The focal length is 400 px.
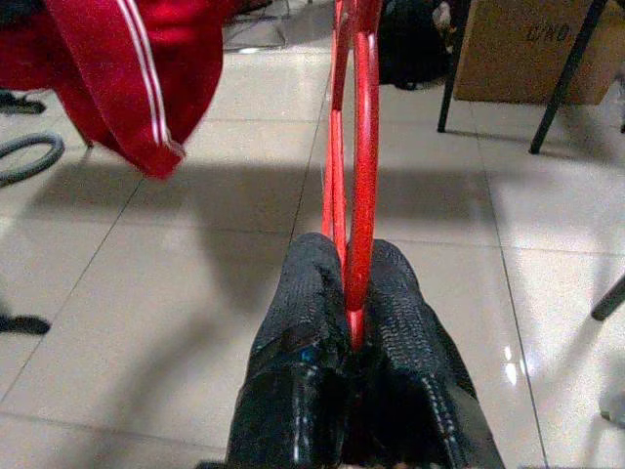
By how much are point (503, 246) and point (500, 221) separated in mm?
81

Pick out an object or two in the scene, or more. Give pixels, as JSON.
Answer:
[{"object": "hanger", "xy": [361, 117]}, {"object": "cardboard box", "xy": [532, 50]}]

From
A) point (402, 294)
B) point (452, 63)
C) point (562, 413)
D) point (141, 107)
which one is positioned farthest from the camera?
point (452, 63)

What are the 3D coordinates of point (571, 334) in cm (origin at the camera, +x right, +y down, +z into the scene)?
(55.2, 22.3, 83.6)

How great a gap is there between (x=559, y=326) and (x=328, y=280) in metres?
0.964

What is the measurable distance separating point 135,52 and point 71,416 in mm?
825

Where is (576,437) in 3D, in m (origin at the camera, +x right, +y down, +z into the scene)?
(0.482, 0.377, 0.718)

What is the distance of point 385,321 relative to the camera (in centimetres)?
6.4

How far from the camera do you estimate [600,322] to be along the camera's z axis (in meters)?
0.843

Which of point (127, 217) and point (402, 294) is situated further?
point (127, 217)

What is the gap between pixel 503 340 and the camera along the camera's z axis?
842 millimetres

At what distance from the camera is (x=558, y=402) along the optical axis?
29.84 inches

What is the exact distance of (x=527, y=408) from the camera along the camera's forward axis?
2.477 feet

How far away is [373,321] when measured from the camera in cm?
6.5

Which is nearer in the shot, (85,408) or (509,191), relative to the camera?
(85,408)

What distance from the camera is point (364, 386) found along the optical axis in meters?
0.062

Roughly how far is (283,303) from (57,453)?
0.963 m

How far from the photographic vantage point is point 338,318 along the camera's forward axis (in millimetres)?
64
